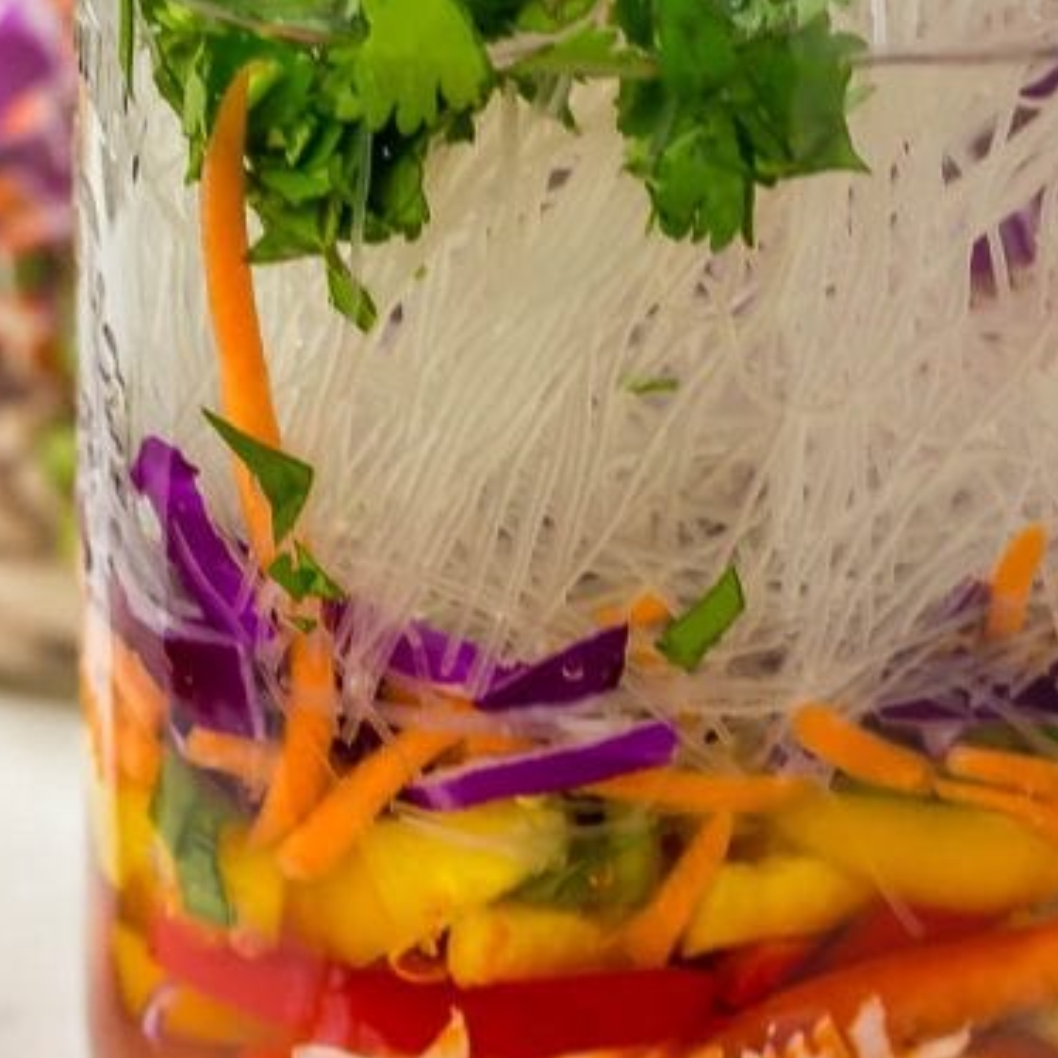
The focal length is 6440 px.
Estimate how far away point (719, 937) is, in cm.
48.6
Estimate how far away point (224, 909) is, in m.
0.502
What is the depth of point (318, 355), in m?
0.486
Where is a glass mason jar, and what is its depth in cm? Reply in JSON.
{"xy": [666, 272], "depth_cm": 47.7}
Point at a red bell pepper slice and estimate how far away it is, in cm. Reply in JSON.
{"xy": [425, 1011], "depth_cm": 49.1}
